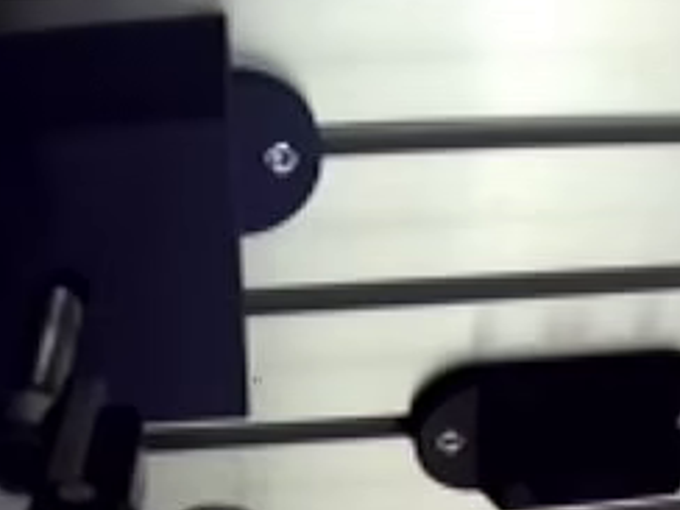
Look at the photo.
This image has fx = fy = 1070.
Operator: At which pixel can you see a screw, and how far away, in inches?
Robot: column 277, row 154, 11 inches
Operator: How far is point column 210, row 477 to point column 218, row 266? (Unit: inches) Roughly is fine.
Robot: 6 inches
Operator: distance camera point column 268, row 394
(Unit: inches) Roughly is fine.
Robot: 13 inches
